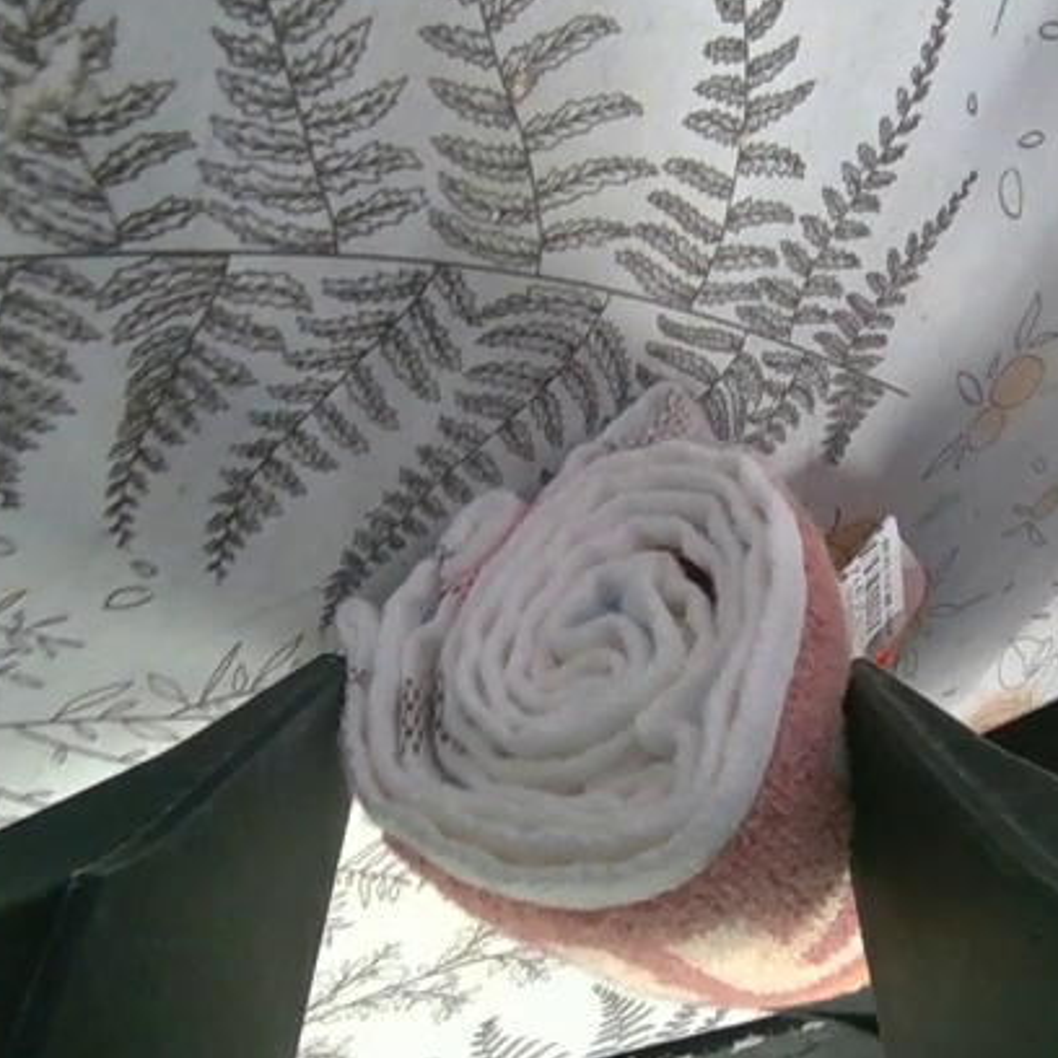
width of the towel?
5.9 cm

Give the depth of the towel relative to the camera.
12.8 cm

